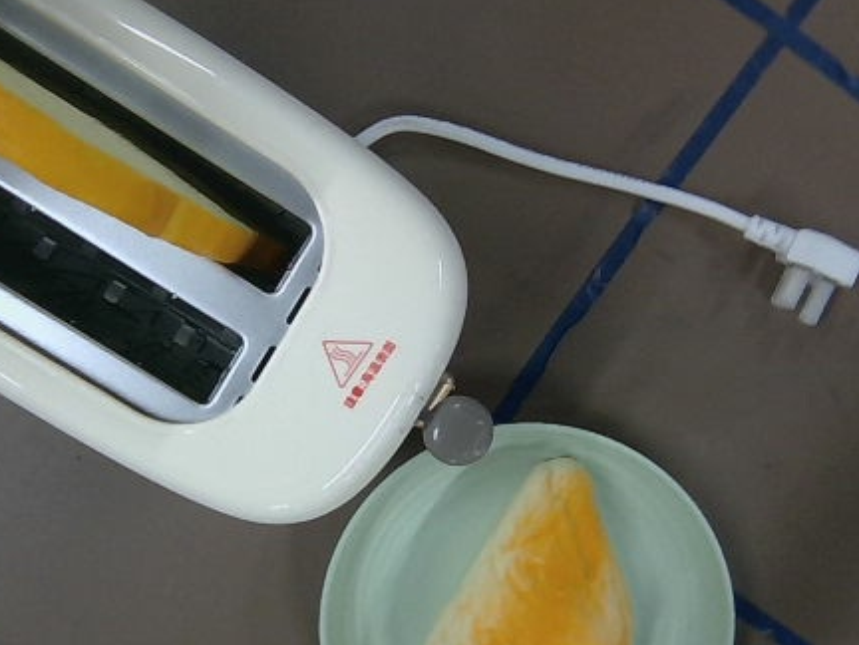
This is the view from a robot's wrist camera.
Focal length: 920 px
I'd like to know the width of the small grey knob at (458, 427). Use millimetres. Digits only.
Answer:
23
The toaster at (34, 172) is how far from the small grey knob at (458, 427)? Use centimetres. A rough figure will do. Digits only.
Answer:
15
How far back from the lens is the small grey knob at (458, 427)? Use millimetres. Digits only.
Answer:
309
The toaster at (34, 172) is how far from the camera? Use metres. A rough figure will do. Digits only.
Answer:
0.21
